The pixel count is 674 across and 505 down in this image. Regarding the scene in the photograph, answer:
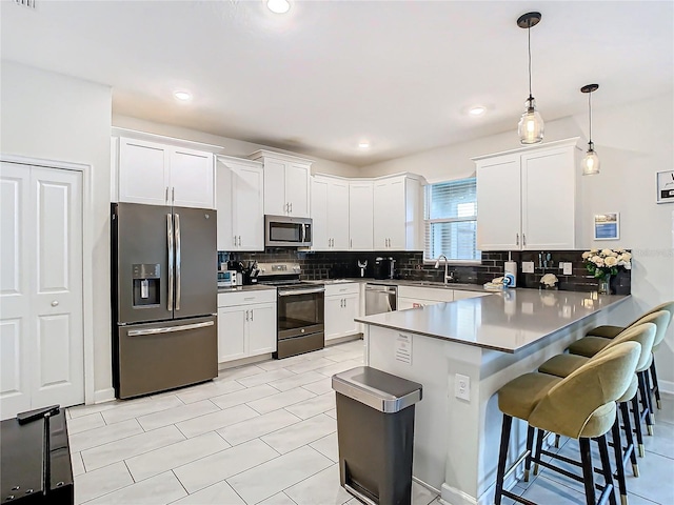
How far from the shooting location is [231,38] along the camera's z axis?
8.20 ft

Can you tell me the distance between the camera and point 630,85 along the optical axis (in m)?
3.22

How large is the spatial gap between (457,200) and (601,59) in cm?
250

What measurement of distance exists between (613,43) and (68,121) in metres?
4.22

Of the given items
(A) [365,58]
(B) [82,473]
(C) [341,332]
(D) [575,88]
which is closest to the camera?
(B) [82,473]

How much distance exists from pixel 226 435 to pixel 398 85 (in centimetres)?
316

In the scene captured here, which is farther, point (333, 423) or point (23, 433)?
point (333, 423)

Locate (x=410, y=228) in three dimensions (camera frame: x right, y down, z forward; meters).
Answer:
(1.07, -0.35, 5.38)

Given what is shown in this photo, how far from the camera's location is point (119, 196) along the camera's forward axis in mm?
3424

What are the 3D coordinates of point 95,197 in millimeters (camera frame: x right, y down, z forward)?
(-2121, -485, 3225)

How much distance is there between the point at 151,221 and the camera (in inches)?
134

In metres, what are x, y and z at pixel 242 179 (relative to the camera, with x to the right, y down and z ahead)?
(-1.16, -0.90, 4.54)

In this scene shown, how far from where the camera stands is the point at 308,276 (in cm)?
563

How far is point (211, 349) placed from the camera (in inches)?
149

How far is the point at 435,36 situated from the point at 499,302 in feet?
7.05

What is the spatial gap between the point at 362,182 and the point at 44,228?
401cm

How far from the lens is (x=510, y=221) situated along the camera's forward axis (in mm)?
4160

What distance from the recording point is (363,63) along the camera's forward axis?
9.30ft

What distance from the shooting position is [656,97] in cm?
346

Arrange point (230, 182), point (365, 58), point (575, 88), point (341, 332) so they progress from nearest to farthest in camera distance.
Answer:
point (365, 58) < point (575, 88) < point (230, 182) < point (341, 332)

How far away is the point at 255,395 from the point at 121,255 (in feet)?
5.76

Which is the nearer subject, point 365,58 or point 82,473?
point 82,473
